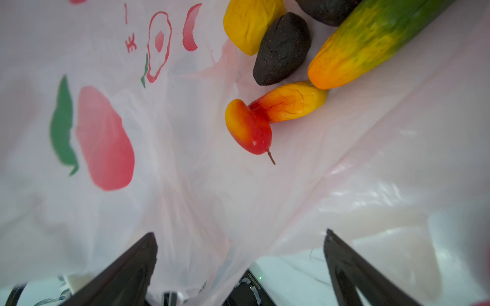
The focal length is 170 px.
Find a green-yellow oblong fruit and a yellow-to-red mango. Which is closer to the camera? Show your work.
Green-yellow oblong fruit: at (383, 23), depth ≈ 12.1 cm
Yellow-to-red mango: at (295, 99), depth ≈ 19.2 cm
Depths: 12.1 < 19.2
Closer: green-yellow oblong fruit
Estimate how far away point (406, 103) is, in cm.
15.2
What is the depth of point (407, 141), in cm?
15.6
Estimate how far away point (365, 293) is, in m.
0.07
